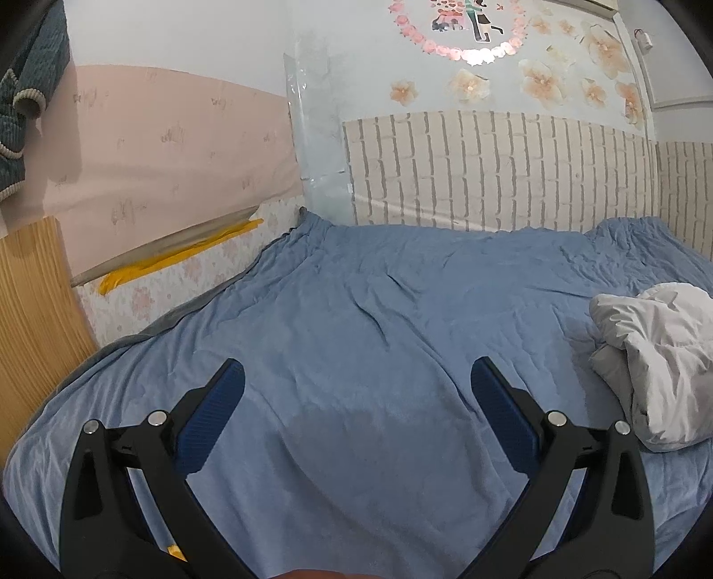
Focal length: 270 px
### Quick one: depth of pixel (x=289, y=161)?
Somewhere near 53.7 inches.

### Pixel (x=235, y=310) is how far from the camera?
Estimated at 26.4 inches.

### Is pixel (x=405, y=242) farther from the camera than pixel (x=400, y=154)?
no

